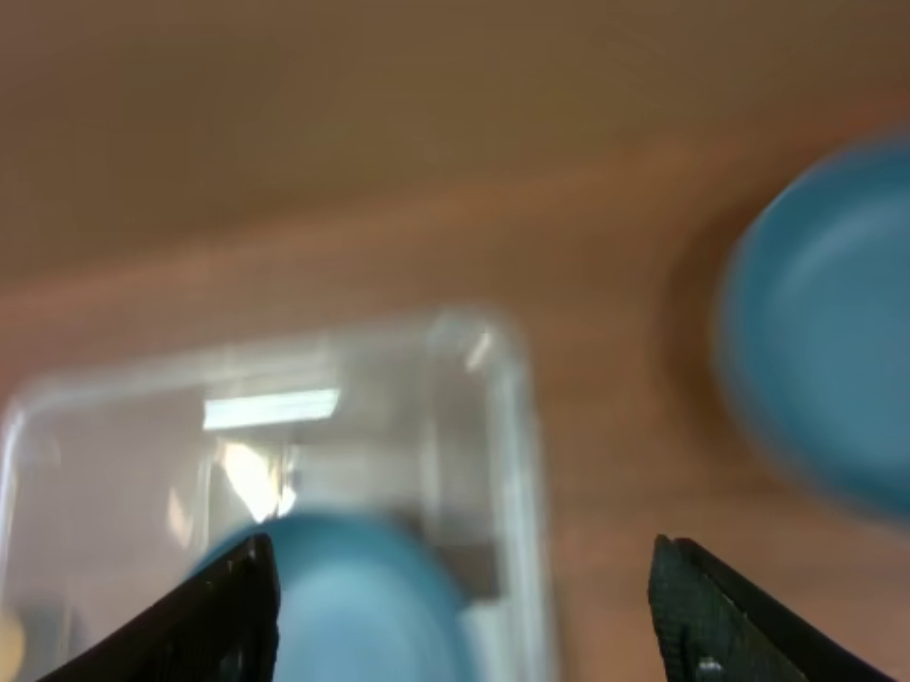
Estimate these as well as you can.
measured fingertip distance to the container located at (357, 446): 31.4cm
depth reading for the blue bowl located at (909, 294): 33.7cm
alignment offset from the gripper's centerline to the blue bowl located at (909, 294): 23.5cm to the right; 4.6cm down
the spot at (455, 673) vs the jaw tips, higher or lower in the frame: lower
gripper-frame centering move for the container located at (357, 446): 8.0cm to the left; 15.6cm down
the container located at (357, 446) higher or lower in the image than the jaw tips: higher
